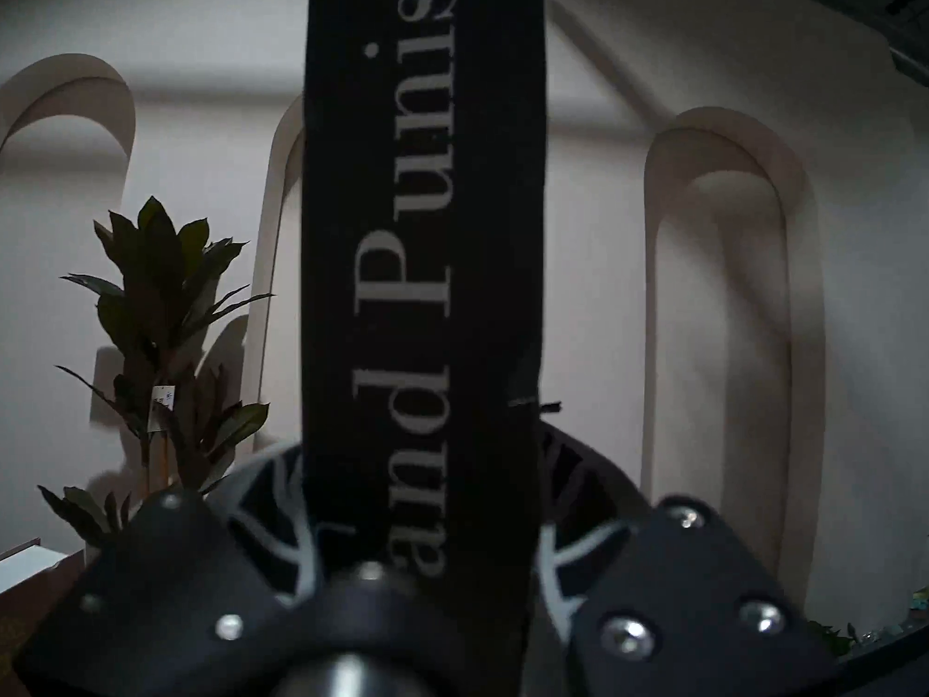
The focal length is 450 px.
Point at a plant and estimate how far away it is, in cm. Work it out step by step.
Position in the image: (159, 312)
Opposite edges: (94, 223), (242, 439)
Size in the image = sqrt((242 - 94)^2 + (439 - 223)^2) = 262 px
Physical size: about 71.6 cm
Distance from the camera = focal length * physical size / size in the image = 450 * 71.6 / 262 = 123.0 cm
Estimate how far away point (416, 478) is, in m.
0.080
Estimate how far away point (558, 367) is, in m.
1.433
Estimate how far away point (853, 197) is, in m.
1.608
